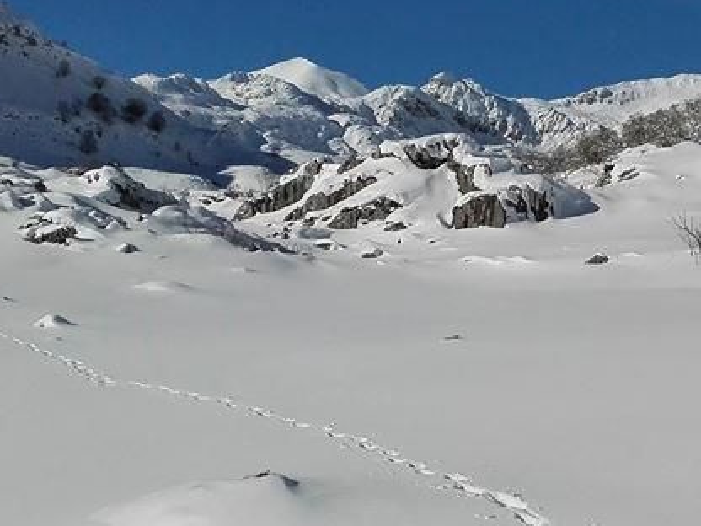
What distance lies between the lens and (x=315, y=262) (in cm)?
2044

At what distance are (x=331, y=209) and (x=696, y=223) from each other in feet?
42.1

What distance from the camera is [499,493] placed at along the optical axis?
4891 millimetres

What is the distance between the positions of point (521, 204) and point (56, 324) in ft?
53.0

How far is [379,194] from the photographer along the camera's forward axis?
30.6 metres

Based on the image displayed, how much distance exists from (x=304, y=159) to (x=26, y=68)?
18.0 metres

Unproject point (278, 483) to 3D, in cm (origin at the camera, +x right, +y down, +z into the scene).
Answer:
(-31, 98, 449)

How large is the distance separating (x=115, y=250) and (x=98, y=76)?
1426 inches

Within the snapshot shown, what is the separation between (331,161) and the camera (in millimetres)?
37363

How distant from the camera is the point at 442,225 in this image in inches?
1097

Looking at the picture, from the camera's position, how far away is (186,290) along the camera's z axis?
1589cm

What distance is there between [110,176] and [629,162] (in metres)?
14.9

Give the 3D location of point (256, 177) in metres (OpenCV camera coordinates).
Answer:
(-4.53, -4.21, 50.52)

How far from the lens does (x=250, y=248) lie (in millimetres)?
21027

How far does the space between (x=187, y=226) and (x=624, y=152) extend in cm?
1808

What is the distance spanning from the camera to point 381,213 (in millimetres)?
29964

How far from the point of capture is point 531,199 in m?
26.1

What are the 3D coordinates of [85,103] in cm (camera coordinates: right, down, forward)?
(-1277, -775, 5090)
